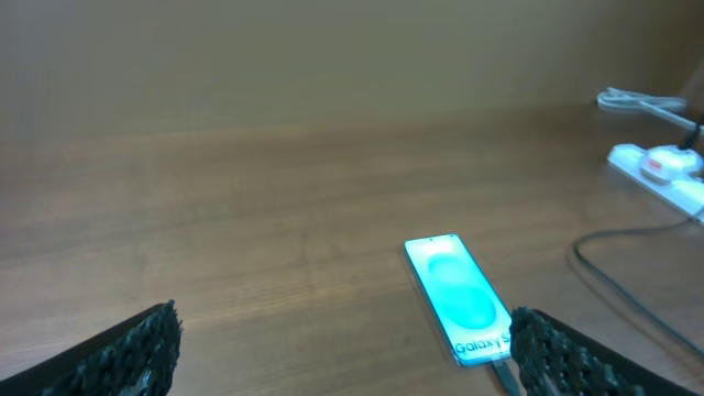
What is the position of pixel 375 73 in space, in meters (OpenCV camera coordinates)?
(0.039, -0.220, 0.622)

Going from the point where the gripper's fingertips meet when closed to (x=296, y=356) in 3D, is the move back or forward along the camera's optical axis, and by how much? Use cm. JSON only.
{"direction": "forward", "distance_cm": 20.3}

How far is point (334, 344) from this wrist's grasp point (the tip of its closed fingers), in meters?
0.234

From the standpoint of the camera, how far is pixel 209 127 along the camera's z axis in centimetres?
59.8

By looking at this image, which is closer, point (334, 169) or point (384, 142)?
point (334, 169)

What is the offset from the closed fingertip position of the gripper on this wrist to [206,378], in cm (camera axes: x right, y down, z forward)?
(-11.5, 10.8, 18.4)

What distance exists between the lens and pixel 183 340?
30.4 centimetres

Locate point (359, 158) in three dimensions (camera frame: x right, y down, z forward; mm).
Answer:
(9, -62, 554)

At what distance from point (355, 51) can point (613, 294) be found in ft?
1.604

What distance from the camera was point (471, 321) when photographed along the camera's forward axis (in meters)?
0.326

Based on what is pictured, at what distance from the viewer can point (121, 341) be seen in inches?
2.85

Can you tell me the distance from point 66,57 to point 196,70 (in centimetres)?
16.4

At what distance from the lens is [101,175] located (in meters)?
0.483

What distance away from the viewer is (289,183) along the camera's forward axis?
49.3cm

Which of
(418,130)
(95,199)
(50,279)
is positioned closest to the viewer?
(50,279)

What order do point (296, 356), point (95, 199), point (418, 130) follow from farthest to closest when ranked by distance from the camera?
point (418, 130) > point (95, 199) > point (296, 356)

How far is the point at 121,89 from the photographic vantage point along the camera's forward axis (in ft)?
1.727

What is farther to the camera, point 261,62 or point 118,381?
point 261,62

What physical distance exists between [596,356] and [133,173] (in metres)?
0.555

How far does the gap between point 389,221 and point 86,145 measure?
0.478 metres

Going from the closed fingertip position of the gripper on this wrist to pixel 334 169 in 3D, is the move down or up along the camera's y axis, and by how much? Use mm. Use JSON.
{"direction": "up", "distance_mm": 77}

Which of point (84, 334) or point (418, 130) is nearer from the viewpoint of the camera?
point (84, 334)

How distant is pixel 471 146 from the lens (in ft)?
1.993

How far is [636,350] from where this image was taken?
0.321 m

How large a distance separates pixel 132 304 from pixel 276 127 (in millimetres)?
375

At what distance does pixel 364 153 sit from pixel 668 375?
428 mm

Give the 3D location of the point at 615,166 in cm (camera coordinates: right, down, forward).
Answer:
(43.3, -5.4, 58.2)
